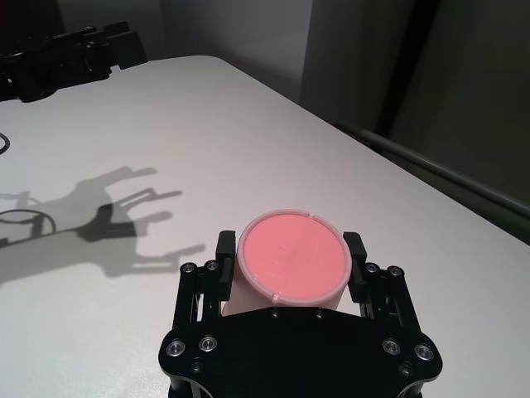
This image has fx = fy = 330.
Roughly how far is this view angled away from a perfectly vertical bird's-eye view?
50°.
